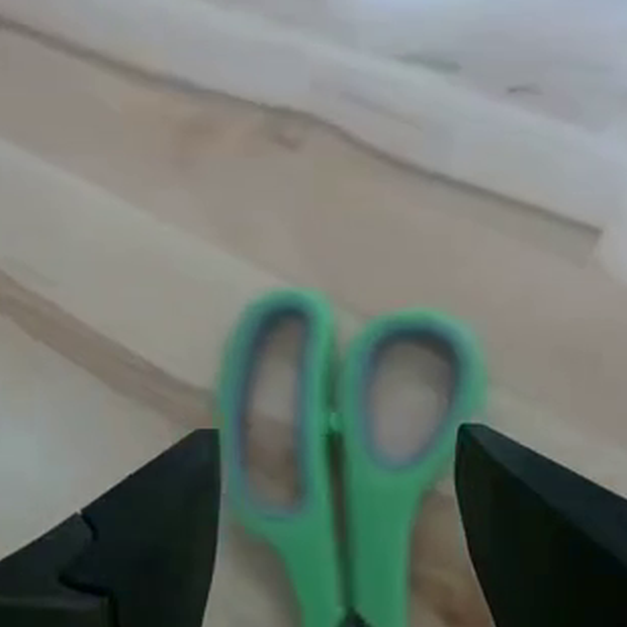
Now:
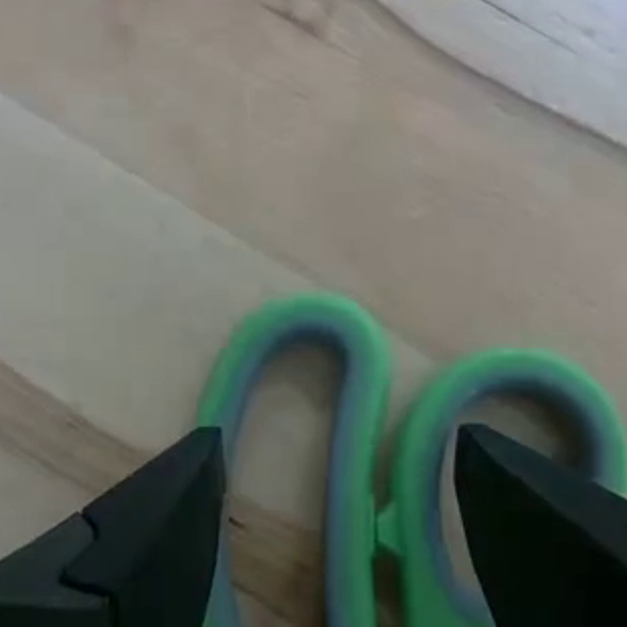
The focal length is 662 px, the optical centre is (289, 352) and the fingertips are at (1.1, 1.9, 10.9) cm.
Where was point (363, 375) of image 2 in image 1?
[315, 329]
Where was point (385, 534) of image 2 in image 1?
[334, 424]
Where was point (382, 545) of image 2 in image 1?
[332, 429]
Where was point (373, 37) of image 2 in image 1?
[332, 146]
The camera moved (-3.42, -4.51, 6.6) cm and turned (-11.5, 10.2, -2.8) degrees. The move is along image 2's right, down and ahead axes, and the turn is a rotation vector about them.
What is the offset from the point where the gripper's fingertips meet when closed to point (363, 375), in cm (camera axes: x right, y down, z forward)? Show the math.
Same point in image 1: (315, 329)
Lens distortion: small
Corrected for the turn = (315, 329) rotated by (11.5, -10.2, 2.8) degrees = (200, 190)
Shift in y = 190 - 375 = -185 px
Pixels from centre = 190 - 352 = -162 px
Depth = (focal length · move down - pixels from centre · move ahead) / shift = (662 · (-4.51) - (-162) · 6.6) / (-185) = (-2985.62 - (-1069.2)) / (-185) = -1916.42 / (-185) = 10.4 cm
Right of the camera = (x - centre x) · depth / focal length = (363 - 289) · 10.4 / 662 = 1.2 cm
Down from the camera = (y - centre y) · depth / focal length = (375 - 352) · 10.4 / 662 = 0.4 cm
From the fingertips = (right, down, depth) - fingertips = (1.2, 0.4, 10.4) - (1.1, 1.9, 10.9) = (0.1, -1.5, -0.5) cm
Between the fingers? maybe
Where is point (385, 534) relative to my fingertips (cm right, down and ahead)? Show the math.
Same point in image 1: (334, 424)
Lens distortion: small
Corrected for the turn = (334, 424) rotated by (11.5, -10.2, 2.8) degrees = (215, 290)
Shift in y = 290 - 534 = -244 px
Pixels from centre = 290 - 352 = -62 px
Depth = (focal length · move down - pixels from centre · move ahead) / shift = (662 · (-4.51) - (-62) · 6.6) / (-244) = (-2985.62 - (-409.2)) / (-244) = -2576.42 / (-244) = 10.6 cm
Right of the camera = (x - centre x) · depth / focal length = (385 - 289) · 10.6 / 662 = 1.5 cm
Down from the camera = (y - centre y) · depth / focal length = (534 - 352) · 10.6 / 662 = 2.9 cm
From the fingertips = (right, down, depth) - fingertips = (1.5, 2.9, 10.6) - (1.1, 1.9, 10.9) = (0.4, 1.0, -0.3) cm
Between the fingers? yes
